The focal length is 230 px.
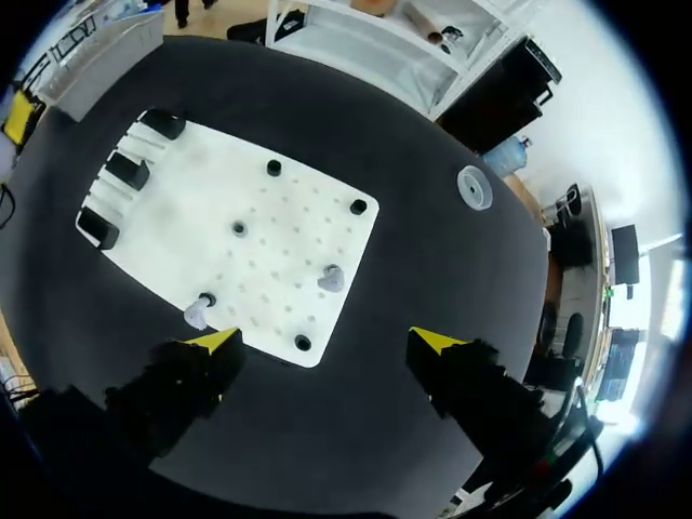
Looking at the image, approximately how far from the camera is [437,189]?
24.0 cm

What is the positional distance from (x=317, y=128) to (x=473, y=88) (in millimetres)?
1618

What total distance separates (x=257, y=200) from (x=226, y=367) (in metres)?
0.137

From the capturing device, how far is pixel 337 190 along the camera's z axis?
0.201m

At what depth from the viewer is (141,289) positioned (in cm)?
14.6

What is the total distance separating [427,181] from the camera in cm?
23.8

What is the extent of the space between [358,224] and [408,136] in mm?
144

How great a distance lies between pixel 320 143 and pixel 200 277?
6.62 inches

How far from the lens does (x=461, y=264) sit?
0.231 meters

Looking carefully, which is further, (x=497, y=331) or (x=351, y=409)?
(x=497, y=331)

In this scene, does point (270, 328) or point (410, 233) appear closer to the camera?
point (270, 328)

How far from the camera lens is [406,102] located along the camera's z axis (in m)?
1.082

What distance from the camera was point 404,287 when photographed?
0.207 m

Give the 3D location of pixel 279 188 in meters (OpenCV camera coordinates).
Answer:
(-0.046, -0.055, 0.188)

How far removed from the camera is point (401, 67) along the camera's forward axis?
115.1cm

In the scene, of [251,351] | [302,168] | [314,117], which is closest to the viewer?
[251,351]

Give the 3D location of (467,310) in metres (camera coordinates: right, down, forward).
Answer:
(0.154, 0.067, 0.223)

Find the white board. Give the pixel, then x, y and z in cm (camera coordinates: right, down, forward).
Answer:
[270, 211], at (-5.1, -3.4, 18.3)
